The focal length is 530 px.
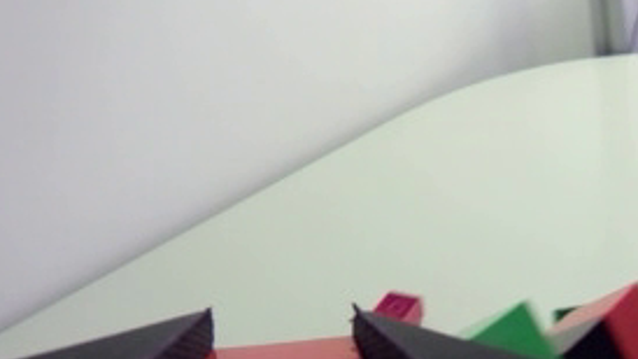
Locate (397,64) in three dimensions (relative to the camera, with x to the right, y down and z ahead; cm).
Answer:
(13.3, -19.4, 87.6)

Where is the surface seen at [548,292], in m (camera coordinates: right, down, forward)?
(0.191, 0.092, 0.402)

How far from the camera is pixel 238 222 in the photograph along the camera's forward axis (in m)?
0.664

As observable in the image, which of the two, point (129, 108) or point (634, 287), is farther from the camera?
point (129, 108)

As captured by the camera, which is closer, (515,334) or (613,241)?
(515,334)

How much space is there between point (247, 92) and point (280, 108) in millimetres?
60

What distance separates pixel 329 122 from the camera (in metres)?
0.814

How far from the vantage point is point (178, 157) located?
676mm

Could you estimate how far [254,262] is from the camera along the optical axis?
0.566 meters

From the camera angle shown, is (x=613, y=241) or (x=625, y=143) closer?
(x=613, y=241)

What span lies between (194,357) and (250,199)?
2.094 feet

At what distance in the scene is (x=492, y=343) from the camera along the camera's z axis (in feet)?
0.351

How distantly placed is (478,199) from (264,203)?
28.3 centimetres

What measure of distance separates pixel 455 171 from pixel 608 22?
1.789ft

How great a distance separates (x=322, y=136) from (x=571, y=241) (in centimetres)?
44.4

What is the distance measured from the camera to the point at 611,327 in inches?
4.46

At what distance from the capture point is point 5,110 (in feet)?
1.717

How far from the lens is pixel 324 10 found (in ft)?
2.516

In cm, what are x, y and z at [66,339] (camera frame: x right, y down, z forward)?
(-27.0, 17.3, 50.5)

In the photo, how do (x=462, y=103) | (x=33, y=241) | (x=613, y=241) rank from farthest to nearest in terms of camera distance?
1. (x=462, y=103)
2. (x=33, y=241)
3. (x=613, y=241)

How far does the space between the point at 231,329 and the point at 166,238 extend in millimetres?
261

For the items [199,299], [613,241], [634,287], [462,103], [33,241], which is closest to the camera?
[634,287]

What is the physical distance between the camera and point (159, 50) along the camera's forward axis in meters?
0.627
